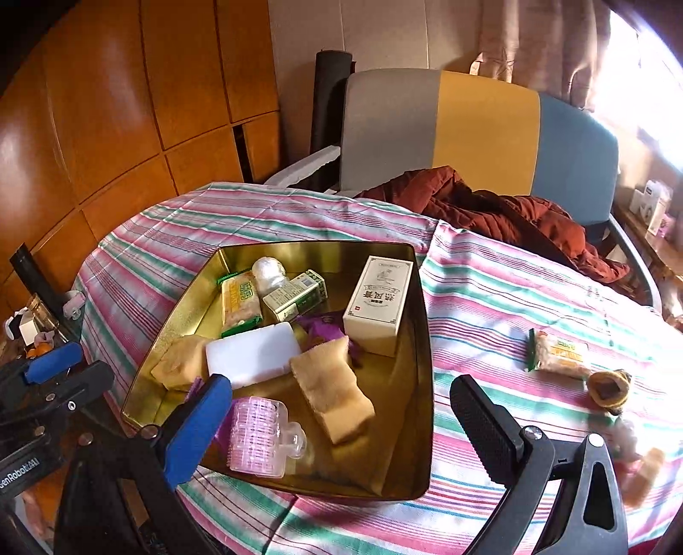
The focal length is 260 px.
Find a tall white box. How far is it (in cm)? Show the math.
Location: (377, 302)
Edge pixels: (350, 298), (403, 309)
Span in pixels = sqrt((403 - 350)**2 + (309 - 298)**2) = 54 px
True span ~ 5.2 cm
Distance = focal length * true span / span in pixels = 260 * 5.2 / 54 = 25.0 cm
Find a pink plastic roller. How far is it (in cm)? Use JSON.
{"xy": [258, 435], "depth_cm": 17.7}
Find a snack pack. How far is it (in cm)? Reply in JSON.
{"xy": [558, 354], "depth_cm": 22.3}
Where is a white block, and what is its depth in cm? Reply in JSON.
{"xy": [254, 354], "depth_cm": 24.7}
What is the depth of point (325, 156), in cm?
89.0
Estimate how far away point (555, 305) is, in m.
0.298
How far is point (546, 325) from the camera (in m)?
0.276
